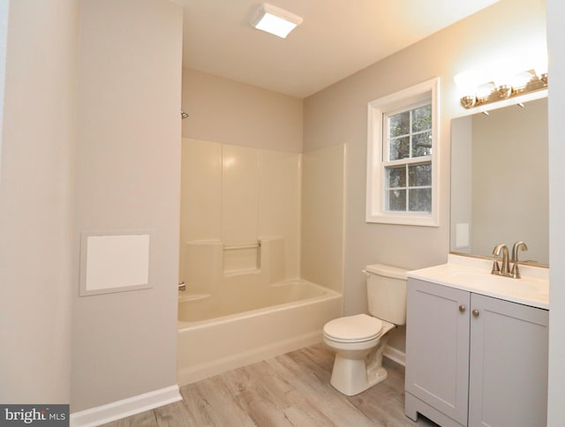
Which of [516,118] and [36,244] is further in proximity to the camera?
[516,118]

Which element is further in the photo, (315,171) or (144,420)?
(315,171)

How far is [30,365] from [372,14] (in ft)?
8.14

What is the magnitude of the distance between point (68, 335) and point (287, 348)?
5.34ft

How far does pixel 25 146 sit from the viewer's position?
0.74 meters

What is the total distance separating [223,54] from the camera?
97.3 inches

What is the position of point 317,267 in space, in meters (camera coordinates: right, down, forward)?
(0.40, 0.62, 3.22)

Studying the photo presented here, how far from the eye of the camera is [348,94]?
284 centimetres

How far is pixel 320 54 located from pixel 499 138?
4.99 ft

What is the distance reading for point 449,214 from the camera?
2029mm

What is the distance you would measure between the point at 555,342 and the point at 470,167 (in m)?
1.28

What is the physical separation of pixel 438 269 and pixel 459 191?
582mm

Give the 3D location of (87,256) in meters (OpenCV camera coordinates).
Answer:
(-1.13, 0.25, 1.65)

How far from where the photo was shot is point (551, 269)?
101cm

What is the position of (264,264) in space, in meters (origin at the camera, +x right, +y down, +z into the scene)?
(-0.21, 0.58, 3.23)

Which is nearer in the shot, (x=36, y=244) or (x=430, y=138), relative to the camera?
(x=36, y=244)

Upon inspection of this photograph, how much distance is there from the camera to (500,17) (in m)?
1.78

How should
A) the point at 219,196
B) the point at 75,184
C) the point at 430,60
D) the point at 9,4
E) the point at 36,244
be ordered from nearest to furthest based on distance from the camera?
the point at 9,4 → the point at 36,244 → the point at 75,184 → the point at 430,60 → the point at 219,196

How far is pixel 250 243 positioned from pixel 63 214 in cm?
199

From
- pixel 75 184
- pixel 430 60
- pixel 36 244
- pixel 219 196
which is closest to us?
pixel 36 244

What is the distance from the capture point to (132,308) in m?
1.75

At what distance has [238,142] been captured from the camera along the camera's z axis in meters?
3.09

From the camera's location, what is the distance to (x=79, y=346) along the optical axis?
1616 millimetres
